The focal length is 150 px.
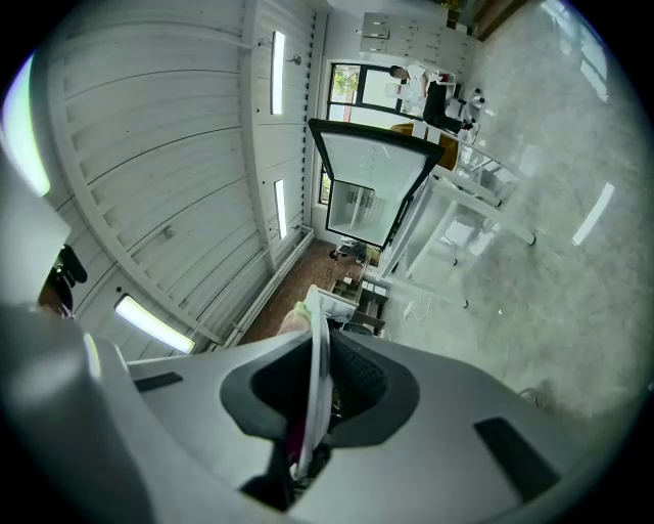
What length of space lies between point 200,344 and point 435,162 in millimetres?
3720

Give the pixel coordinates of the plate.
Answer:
[318, 380]

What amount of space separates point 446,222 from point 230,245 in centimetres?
283.8

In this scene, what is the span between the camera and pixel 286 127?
2418 mm

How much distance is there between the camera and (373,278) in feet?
11.71

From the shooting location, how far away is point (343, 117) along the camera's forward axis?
2764 millimetres

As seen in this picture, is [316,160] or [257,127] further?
[316,160]

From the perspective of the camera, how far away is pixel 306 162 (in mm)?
3582

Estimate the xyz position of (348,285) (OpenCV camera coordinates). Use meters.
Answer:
(0.576, 0.660, 3.868)

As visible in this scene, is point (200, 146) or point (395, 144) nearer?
point (395, 144)

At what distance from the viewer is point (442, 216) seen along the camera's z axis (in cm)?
77.1

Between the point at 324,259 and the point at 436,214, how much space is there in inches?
148.97

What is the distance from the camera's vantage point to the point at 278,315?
337.5 cm

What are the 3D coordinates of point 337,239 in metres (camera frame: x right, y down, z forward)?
(0.361, -0.602, 4.843)

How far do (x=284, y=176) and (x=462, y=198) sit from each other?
3.31m

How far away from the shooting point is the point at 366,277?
3634 millimetres

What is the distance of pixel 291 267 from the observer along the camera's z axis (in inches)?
168.16

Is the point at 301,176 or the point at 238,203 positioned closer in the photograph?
the point at 238,203
